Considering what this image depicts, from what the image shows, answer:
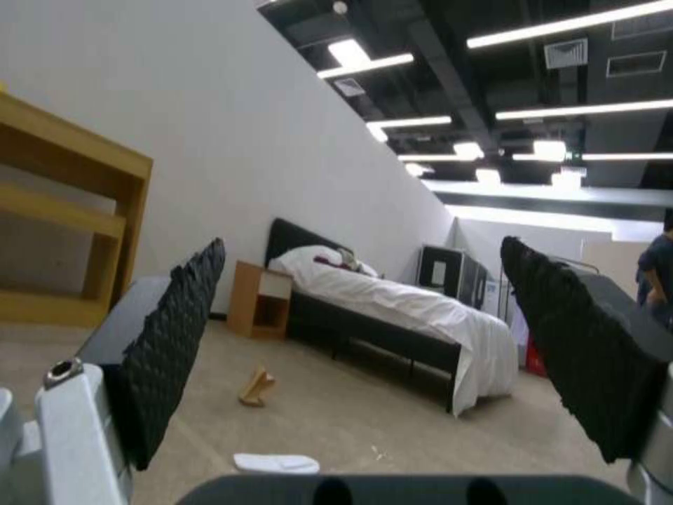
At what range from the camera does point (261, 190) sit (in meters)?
3.28

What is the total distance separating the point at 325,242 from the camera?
396.3cm

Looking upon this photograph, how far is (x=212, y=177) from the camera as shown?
9.373 ft

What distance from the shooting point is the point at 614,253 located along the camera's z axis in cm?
519.0

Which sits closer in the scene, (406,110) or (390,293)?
(390,293)

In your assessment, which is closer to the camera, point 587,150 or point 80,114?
point 80,114

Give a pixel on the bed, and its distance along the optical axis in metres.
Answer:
[392,301], 2.483 metres

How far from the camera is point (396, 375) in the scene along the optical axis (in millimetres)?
2772

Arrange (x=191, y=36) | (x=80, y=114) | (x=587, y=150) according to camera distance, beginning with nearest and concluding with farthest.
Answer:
1. (x=80, y=114)
2. (x=191, y=36)
3. (x=587, y=150)

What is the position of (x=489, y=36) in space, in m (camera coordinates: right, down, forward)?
(2.178, -2.308, 4.904)

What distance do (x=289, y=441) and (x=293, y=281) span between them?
1.82 metres

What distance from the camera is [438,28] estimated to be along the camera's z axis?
5.11 m

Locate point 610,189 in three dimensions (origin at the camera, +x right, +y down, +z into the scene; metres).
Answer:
(5.849, -0.982, 7.307)

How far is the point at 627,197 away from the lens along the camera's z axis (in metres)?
6.92

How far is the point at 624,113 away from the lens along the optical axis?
5.68 m

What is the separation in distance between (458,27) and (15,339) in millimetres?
5800

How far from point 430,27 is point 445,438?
4.64 m

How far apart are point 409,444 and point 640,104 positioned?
6.20 meters
